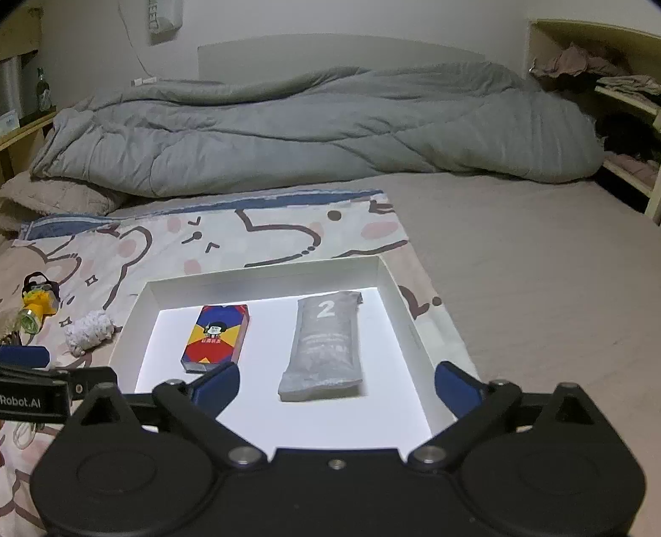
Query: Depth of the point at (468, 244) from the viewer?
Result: approximately 51.8 cm
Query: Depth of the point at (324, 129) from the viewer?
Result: approximately 72.0 cm
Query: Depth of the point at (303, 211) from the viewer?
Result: approximately 57.3 cm
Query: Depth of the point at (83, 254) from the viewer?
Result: approximately 50.7 cm
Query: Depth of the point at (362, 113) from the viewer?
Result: approximately 73.2 cm
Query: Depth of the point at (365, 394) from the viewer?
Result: approximately 28.9 cm
